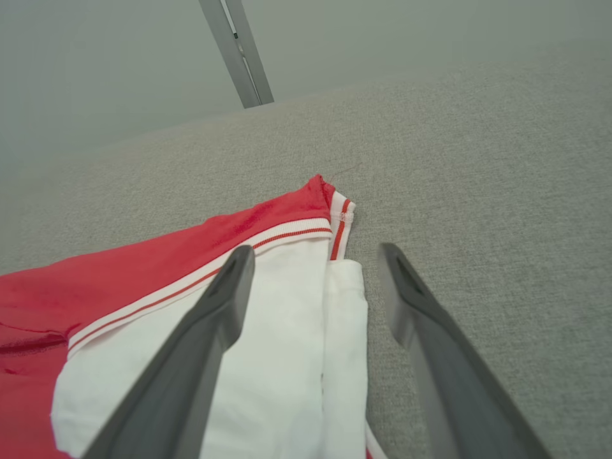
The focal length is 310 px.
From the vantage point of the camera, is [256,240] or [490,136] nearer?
[256,240]

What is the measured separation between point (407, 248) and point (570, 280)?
0.253 ft

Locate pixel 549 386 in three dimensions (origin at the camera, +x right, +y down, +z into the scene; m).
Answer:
(0.099, 0.064, 0.125)

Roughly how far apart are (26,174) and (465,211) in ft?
1.92

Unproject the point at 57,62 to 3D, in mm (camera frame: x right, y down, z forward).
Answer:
(-551, -371, 673)

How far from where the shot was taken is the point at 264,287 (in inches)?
6.83

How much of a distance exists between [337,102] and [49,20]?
68.4 cm

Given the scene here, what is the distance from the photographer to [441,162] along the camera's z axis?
22.4cm

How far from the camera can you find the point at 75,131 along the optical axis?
0.79 m

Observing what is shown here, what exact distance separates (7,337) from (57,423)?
91mm

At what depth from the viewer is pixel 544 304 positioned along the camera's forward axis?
0.478 ft

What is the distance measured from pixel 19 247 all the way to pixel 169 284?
221mm

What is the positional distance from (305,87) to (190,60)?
0.815 feet

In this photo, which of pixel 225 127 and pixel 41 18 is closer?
pixel 225 127

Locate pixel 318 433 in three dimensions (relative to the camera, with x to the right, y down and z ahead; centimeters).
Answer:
(0.5, 7.9, 12.2)

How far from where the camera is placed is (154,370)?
0.06 metres

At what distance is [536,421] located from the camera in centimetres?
11.9

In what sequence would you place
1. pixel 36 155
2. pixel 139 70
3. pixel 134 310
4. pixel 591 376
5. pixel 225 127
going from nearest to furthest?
pixel 591 376 < pixel 134 310 < pixel 225 127 < pixel 139 70 < pixel 36 155

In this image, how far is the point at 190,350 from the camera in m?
0.07

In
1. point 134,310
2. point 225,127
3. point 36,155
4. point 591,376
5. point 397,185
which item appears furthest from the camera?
point 36,155

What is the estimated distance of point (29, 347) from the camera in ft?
0.65

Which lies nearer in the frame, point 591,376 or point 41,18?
point 591,376

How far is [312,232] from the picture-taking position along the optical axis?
0.617 feet
